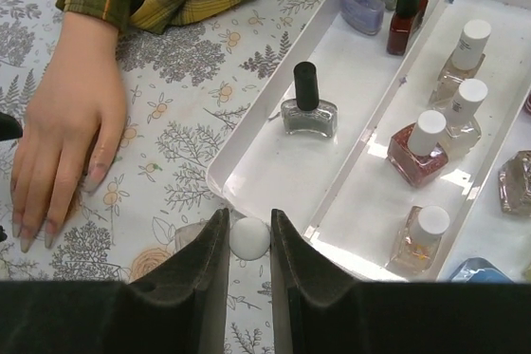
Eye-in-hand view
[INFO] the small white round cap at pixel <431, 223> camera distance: 186 mm.
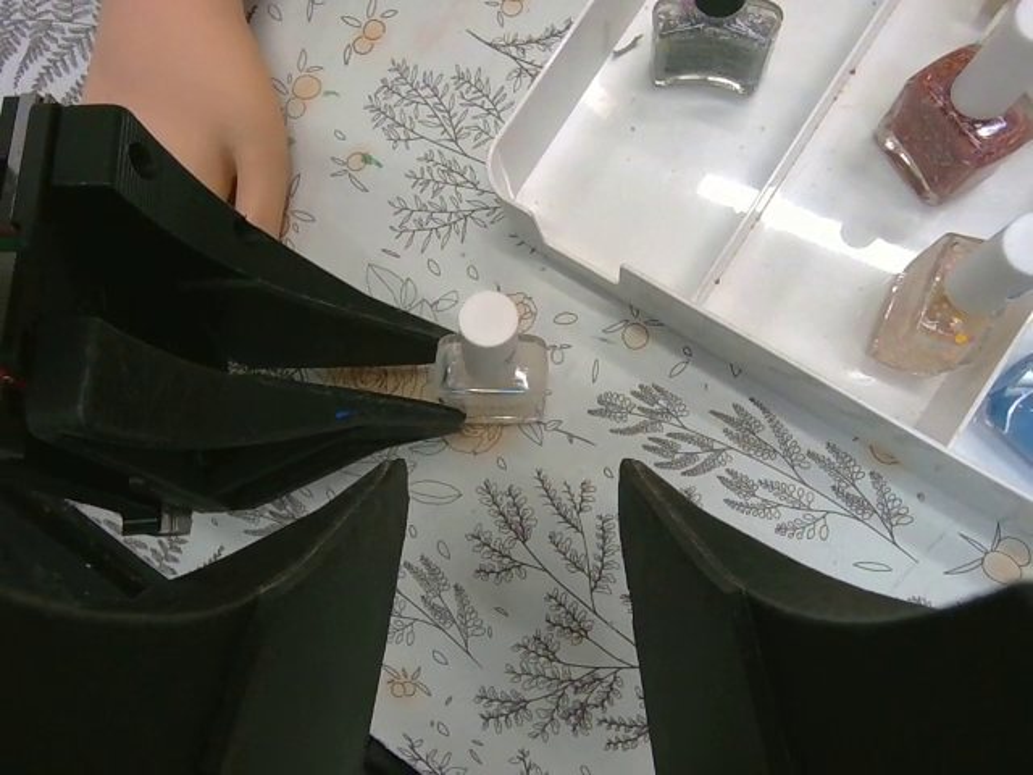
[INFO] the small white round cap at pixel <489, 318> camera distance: 158 mm.
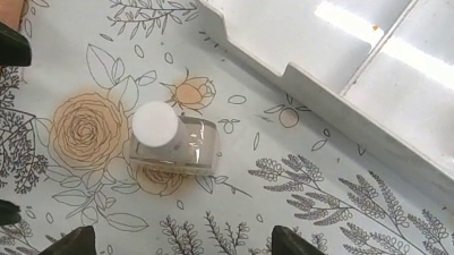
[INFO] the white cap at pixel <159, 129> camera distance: 144 mm.
